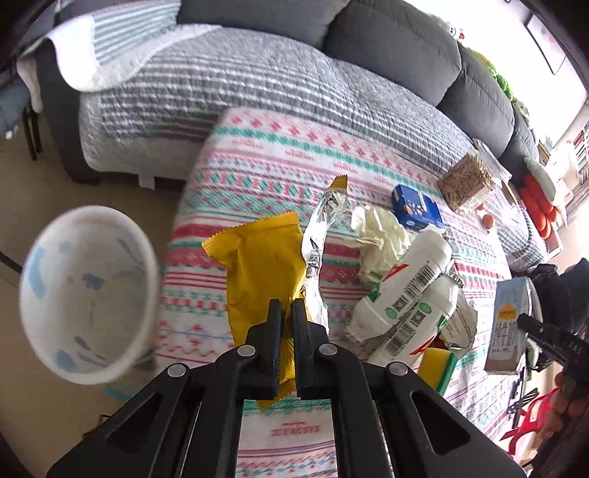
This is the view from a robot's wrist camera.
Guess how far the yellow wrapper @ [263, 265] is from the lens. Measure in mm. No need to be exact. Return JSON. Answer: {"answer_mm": 117}
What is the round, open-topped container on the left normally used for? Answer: It is normally used for holding discarded items or other loose objects.
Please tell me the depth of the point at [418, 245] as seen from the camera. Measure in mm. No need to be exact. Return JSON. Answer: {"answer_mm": 164}
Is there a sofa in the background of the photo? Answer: Yes, there is a sofa in the background.
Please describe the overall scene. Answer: A dark gripper holds a crumpled wrapper above a table spread with a patterned cloth, on which bottles, boxes and other packaging are gathered. A round, pale container stands to the left, and a grey sofa with a striped cover lies behind the table. At the right edge, another dark gripper is close to an upright box.
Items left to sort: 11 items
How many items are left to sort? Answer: 11 items
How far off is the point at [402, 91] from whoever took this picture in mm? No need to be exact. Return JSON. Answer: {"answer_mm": 598}
